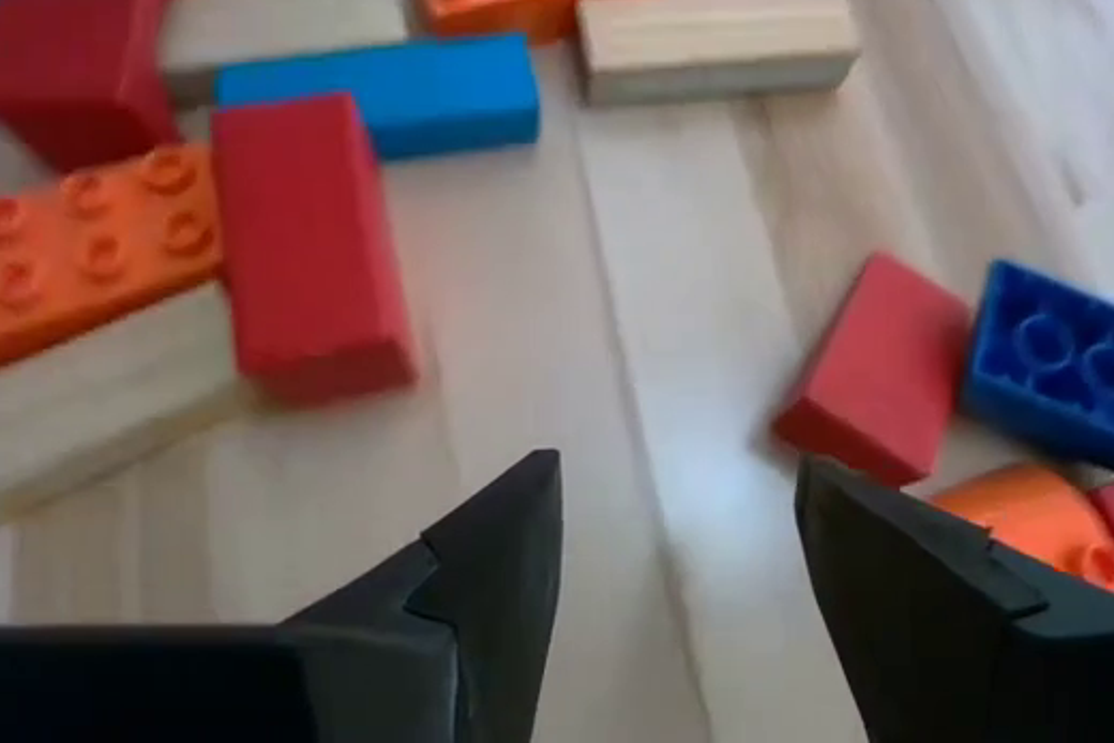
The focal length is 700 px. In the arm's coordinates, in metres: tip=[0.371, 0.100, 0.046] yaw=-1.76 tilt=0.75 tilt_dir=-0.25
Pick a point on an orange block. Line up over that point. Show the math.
Orange block: at (58, 258)
Where the gripper would land: (653, 529)
Error right in the image: about -0.126 m
Error up in the image: about 0.049 m
Image right, in the arm's axes = (cos(yaw), sin(yaw)) = (cos(-1.76), sin(-1.76)) = (-0.188, -0.982)
Image up, in the arm's axes = (-sin(yaw), cos(yaw)) = (0.982, -0.188)
Move = error right * image right + error up * image up = -0.126 * (-0.188, -0.982) + 0.049 * (0.982, -0.188) = (0.072, 0.115) m
Goal = tip + move = (0.371, 0.100) + (0.072, 0.115) = (0.443, 0.215) m
Length of the move = sqrt(0.072^2 + 0.115^2) = 0.136 m
Lined up already (within 0.02 m)? 0.136 >= 0.02, so no
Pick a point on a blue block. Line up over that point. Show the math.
Blue block: at (1076, 371)
Where the gripper would land: (653, 529)
Error right in the image: about 0.093 m
Error up in the image: about 0.032 m
Image right, in the arm's axes = (cos(yaw), sin(yaw)) = (cos(-1.76), sin(-1.76)) = (-0.188, -0.982)
Image up, in the arm's axes = (-sin(yaw), cos(yaw)) = (0.982, -0.188)
Move = error right * image right + error up * image up = 0.093 * (-0.188, -0.982) + 0.032 * (0.982, -0.188) = (0.014, -0.097) m
Goal = tip + move = (0.371, 0.100) + (0.014, -0.097) = (0.385, 0.003) m
Length of the move = sqrt(0.014^2 + (-0.097)^2) = 0.098 m
Lined up already (within 0.02 m)? 0.098 >= 0.02, so no
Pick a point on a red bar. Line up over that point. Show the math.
Red bar: at (315, 290)
Where the gripper would land: (653, 529)
Error right in the image: about -0.069 m
Error up in the image: about 0.040 m
Image right, in the arm's axes = (cos(yaw), sin(yaw)) = (cos(-1.76), sin(-1.76)) = (-0.188, -0.982)
Image up, in the arm's axes = (-sin(yaw), cos(yaw)) = (0.982, -0.188)
Move = error right * image right + error up * image up = -0.069 * (-0.188, -0.982) + 0.040 * (0.982, -0.188) = (0.052, 0.060) m
Goal = tip + move = (0.371, 0.100) + (0.052, 0.060) = (0.423, 0.160) m
Length of the move = sqrt(0.052^2 + 0.060^2) = 0.079 m
Lined up already (within 0.02 m)? 0.079 >= 0.02, so no
